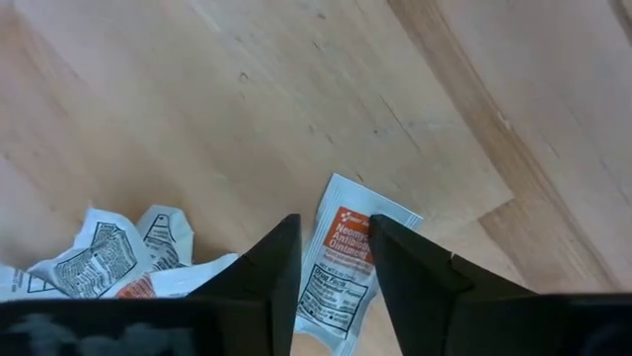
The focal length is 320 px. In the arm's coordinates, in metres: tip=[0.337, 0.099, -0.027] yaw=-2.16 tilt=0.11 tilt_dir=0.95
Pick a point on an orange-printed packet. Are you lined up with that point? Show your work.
Orange-printed packet: pixel (336, 213)
Spot straight below the gripper: (345, 232)
Gap right in the picture ≈ -0.003 m
Gap up in the picture ≈ 0.016 m
Picture right, in the arm's axes = (cos(yaw), sin(yaw)) = (cos(-2.16), sin(-2.16)) = (-0.556, -0.831)
Picture up, in the arm's axes = (-sin(yaw), cos(yaw)) = (0.831, -0.556)
Move = gap right * picture right + gap up * picture up = -0.003 * (-0.556, -0.831) + 0.016 * (0.831, -0.556) = (0.015, -0.006) m
New position = tip + move = (0.337, 0.099) + (0.015, -0.006) = (0.352, 0.093) m
Length of the move = sqrt(0.015^2 + (-0.006)^2) = 0.016 m
Lined up (within 0.02 m)? 0.016 < 0.02, so yes
